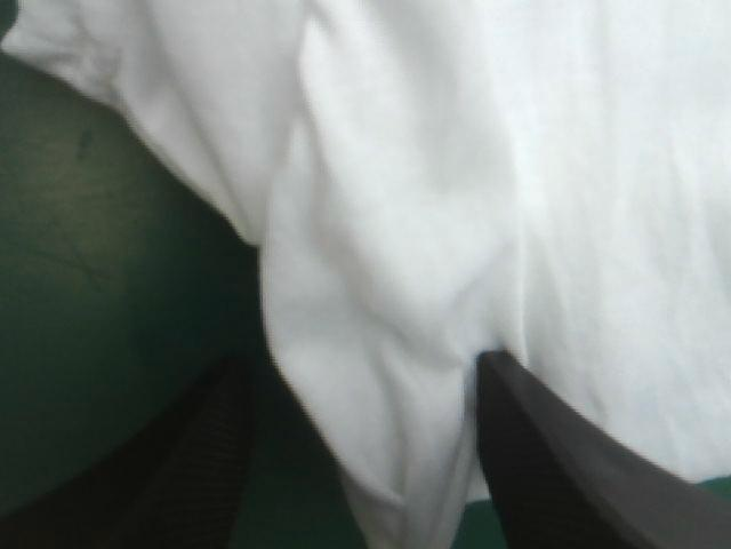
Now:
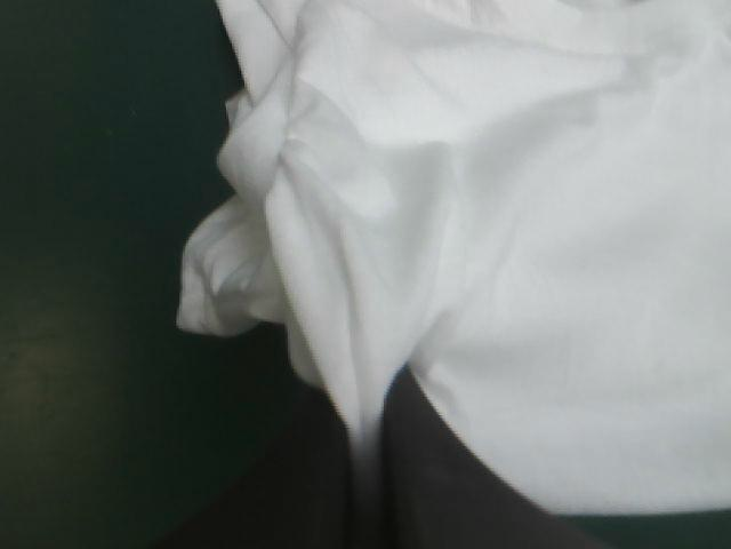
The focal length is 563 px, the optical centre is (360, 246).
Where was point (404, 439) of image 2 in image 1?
on the gripper
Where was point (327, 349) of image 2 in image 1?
moved
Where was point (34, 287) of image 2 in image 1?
out of view
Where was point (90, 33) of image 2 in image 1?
out of view
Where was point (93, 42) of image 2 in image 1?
out of view
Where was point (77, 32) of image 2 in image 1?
out of view
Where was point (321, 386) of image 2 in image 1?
on the gripper
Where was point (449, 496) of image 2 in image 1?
on the gripper
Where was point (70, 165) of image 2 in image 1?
out of view
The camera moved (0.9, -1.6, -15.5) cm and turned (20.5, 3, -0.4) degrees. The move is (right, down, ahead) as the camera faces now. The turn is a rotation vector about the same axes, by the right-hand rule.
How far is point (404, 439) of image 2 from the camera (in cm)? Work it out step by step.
Same point in image 1: it moves with the camera, so can't triangulate
Depth ≈ 8.3 cm
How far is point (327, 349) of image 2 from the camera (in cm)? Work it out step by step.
Same point in image 1: it moved, so can't triangulate
Depth ≈ 11.1 cm
